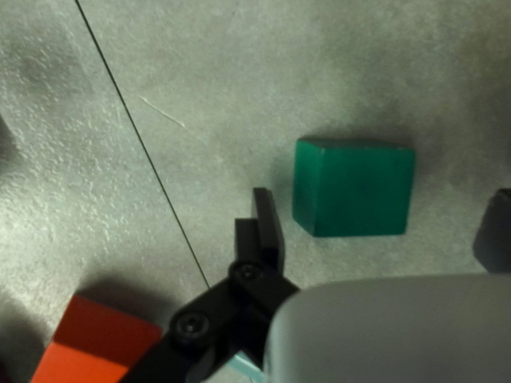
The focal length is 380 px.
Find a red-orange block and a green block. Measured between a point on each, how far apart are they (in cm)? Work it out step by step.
Red-orange block: pixel (102, 339), depth: about 14.6 cm
Green block: pixel (353, 181), depth: about 14.9 cm
Offset across the image: about 11.5 cm
Depth offset = 14.9 - 14.6 = 0.3 cm
Straight-line distance = sqrt(offset across the image^2 + depth offset^2) = sqrt(11.5^2 + 0.3^2) = 11.5 cm
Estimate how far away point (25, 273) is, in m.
0.17
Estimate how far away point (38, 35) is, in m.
0.14
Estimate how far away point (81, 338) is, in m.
0.14
